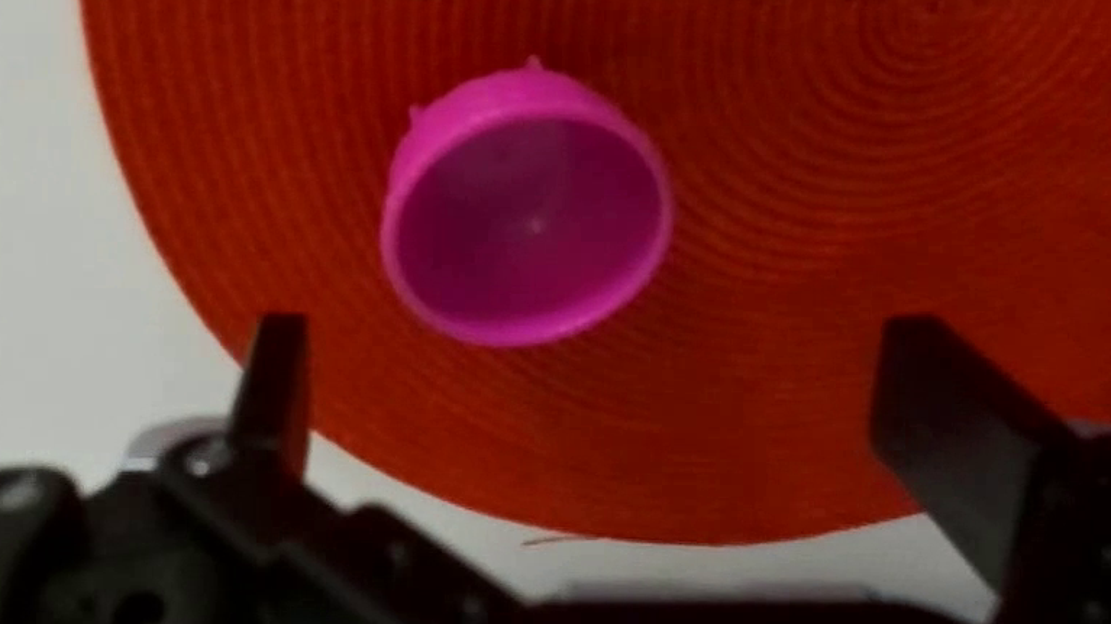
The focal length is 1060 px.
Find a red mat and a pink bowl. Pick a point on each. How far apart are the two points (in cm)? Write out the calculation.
Red mat: at (917, 145), depth ≈ 25.3 cm
Pink bowl: at (526, 207), depth ≈ 23.5 cm
Gap in the image plane ≈ 9.6 cm
Depth gap = 25.3 − 23.5 = 1.8 cm
Distance = √(gap in the image plane² + depth gap²) = √(9.6² + 1.8²) = 9.8 cm
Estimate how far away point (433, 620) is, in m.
0.083
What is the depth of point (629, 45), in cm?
22.8
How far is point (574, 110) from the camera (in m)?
0.209
